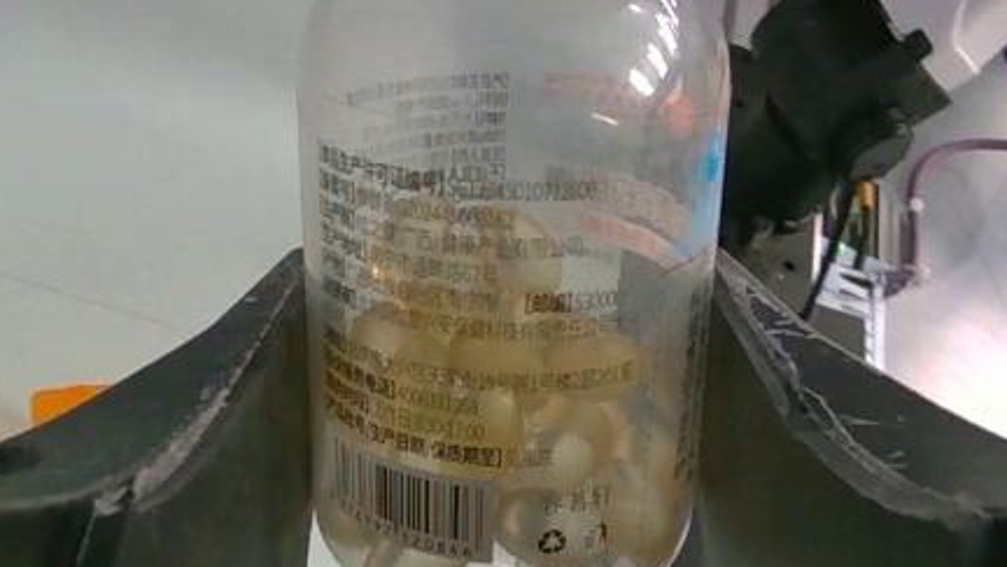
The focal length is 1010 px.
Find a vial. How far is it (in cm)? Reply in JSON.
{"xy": [513, 85], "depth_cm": 9.8}
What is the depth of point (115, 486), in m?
0.068
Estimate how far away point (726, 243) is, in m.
0.535
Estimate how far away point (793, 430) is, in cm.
9.0
